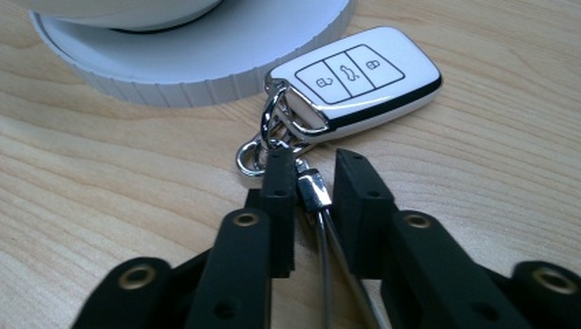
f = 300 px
> Estimate the key fob's real width, not how big it looks in the image. Use centimetres. Tell me briefly.
I'd put it at 3.8 cm.
